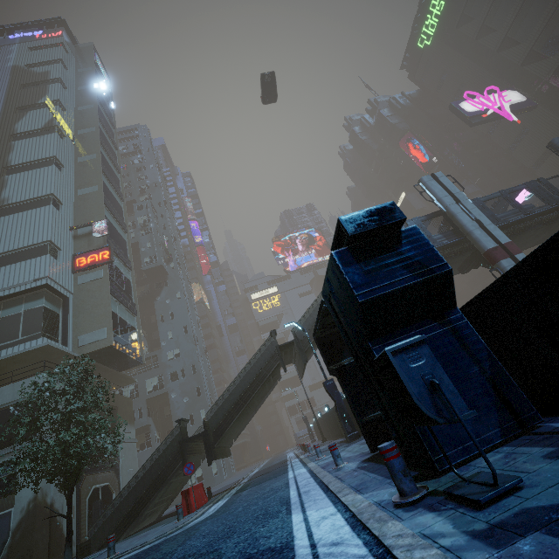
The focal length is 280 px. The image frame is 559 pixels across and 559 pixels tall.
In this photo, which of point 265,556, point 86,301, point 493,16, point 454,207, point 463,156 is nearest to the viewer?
point 265,556

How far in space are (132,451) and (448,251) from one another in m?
31.9

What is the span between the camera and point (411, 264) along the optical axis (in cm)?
471

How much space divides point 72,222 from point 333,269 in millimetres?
32498

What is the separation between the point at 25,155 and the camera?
29.5 meters

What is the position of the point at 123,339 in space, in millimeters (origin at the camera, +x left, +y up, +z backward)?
(13954, -5355, -25016)

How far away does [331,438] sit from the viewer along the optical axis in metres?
24.3

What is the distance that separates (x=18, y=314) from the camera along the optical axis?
20812mm

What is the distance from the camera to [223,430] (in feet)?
51.6

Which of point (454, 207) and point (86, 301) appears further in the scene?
point (86, 301)

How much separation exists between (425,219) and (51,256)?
101ft

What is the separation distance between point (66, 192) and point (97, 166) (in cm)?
573

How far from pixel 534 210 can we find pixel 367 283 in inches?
1045

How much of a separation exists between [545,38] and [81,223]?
75.2 m

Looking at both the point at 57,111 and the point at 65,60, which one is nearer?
the point at 57,111

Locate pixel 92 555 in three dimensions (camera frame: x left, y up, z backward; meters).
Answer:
(8.10, -11.95, -12.09)

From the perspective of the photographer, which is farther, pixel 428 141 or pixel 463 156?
pixel 428 141

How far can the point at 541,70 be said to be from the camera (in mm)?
47750

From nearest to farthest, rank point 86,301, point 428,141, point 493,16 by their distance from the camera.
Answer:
point 86,301 → point 493,16 → point 428,141

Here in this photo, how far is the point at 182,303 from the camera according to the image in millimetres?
43031

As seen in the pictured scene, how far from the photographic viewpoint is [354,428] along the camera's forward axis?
13.9 meters

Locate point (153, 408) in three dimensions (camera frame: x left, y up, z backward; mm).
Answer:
(17131, -17487, -37938)

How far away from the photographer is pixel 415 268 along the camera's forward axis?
4.66 meters
